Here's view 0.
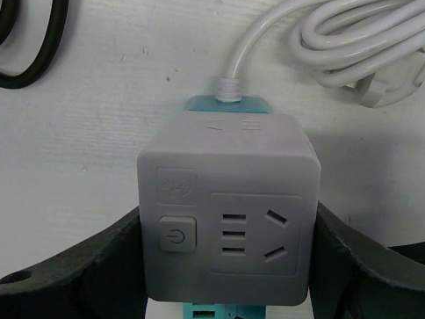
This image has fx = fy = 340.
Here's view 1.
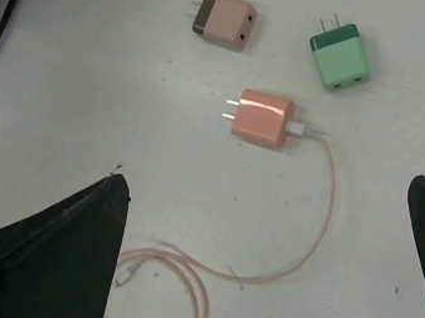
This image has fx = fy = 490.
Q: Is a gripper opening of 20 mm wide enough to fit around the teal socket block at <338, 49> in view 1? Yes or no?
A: No
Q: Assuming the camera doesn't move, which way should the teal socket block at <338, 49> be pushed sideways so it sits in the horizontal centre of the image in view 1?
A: Left
